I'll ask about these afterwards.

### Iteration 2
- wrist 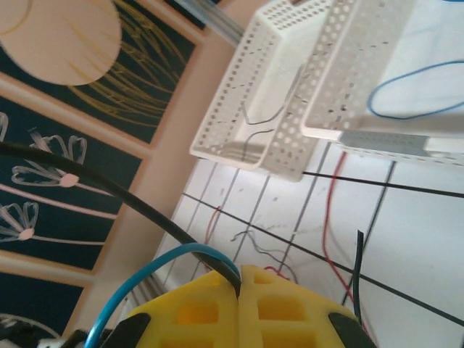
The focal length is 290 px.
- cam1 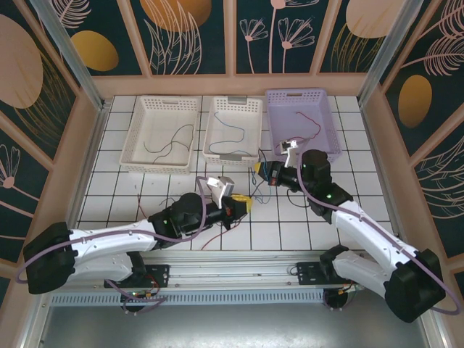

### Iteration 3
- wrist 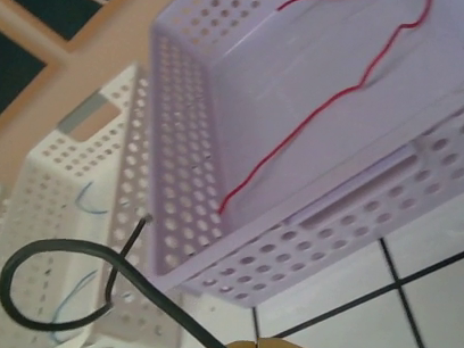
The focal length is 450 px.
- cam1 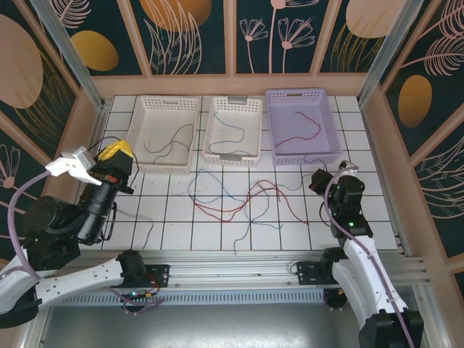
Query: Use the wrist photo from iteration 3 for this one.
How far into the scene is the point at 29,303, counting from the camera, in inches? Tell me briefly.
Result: I'd say 18.3 inches.

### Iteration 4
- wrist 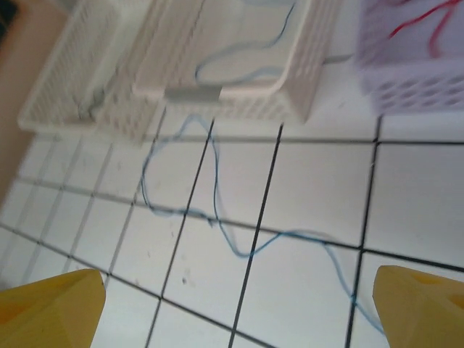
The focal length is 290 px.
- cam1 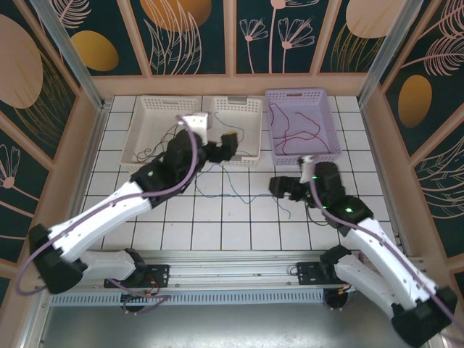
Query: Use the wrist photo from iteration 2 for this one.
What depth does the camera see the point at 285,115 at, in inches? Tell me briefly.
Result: 14.6 inches or so.
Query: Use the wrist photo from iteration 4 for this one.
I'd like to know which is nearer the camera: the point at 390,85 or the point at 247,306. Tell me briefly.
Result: The point at 390,85.
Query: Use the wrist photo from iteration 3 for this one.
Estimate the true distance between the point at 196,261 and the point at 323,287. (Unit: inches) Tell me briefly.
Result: That's roughly 3.4 inches.
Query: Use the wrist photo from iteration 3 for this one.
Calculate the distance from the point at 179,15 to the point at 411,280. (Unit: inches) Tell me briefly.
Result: It's about 14.2 inches.
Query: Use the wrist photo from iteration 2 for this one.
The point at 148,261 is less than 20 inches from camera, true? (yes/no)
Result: no
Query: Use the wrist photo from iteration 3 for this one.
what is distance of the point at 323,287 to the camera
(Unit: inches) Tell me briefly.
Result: 10.8 inches from the camera.
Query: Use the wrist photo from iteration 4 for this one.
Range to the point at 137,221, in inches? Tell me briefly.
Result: Roughly 15.3 inches.
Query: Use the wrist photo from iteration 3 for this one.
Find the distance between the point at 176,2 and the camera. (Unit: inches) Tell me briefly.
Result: 18.5 inches or so.
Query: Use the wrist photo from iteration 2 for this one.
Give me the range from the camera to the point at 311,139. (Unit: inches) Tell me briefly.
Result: Close to 16.1 inches.
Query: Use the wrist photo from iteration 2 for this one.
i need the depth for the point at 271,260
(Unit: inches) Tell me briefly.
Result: The depth is 15.7 inches.
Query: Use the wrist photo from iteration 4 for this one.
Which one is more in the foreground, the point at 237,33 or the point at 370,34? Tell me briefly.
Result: The point at 370,34 is the nearer one.
